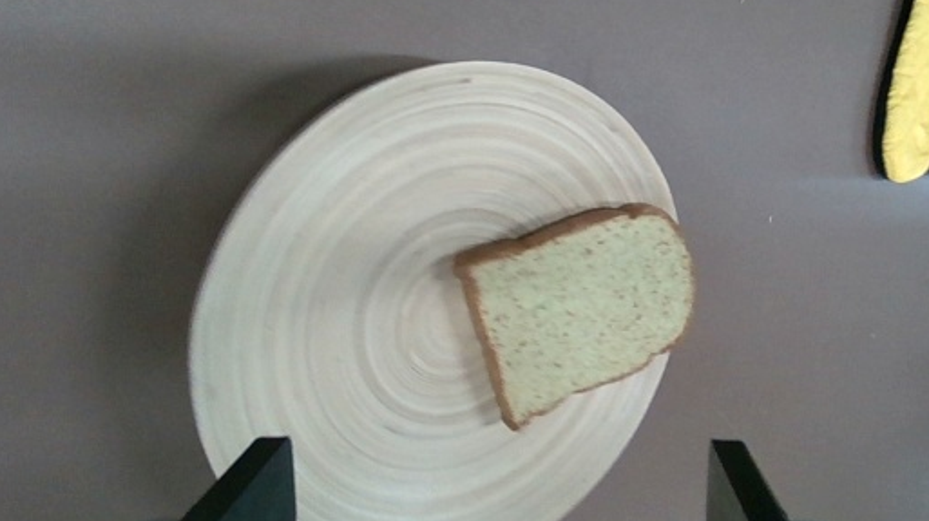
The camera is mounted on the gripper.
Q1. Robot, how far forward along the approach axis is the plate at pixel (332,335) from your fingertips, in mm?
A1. 210 millimetres

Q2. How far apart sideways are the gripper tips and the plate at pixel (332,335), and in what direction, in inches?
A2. 4 inches left

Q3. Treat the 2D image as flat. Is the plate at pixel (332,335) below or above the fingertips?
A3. above

